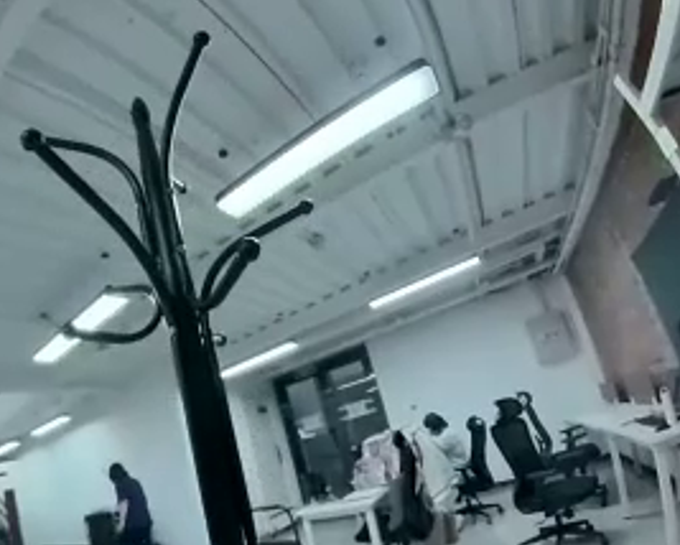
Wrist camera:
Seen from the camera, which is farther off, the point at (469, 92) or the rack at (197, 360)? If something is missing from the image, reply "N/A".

point at (469, 92)

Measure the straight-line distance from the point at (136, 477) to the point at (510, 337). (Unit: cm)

495

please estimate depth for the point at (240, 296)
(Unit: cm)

390

